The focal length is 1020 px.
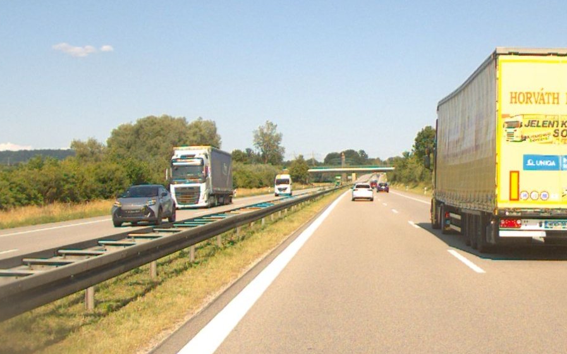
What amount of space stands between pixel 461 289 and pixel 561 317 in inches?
122

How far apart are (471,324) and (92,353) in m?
4.23

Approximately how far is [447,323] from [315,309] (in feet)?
6.33

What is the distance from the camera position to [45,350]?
940cm

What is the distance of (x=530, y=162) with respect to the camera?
19038 mm

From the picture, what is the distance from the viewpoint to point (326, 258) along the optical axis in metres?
20.4

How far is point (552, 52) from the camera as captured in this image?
1859 centimetres

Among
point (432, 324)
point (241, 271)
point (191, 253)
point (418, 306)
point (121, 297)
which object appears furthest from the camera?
point (191, 253)

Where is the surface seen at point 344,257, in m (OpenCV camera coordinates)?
(1.26, 1.58, 20.95)

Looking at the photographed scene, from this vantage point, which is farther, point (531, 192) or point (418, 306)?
point (531, 192)

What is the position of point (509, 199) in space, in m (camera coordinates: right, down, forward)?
(4.12, 0.39, 18.35)

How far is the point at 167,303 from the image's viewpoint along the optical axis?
506 inches

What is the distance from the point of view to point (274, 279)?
53.4 ft

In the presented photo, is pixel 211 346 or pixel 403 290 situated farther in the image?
pixel 403 290

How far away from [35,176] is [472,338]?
246 feet

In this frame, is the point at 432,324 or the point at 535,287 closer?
the point at 432,324

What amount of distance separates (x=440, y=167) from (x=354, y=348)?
2336 centimetres

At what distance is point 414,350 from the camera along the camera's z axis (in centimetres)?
938

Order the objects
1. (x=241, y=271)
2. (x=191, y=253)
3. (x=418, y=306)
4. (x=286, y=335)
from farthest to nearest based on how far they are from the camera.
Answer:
(x=191, y=253)
(x=241, y=271)
(x=418, y=306)
(x=286, y=335)

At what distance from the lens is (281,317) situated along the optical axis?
11.7 metres

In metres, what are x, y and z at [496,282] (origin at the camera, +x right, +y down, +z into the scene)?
(3.32, 1.57, 15.70)

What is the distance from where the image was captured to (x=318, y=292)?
14418 millimetres

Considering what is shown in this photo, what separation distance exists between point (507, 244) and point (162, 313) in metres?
9.12
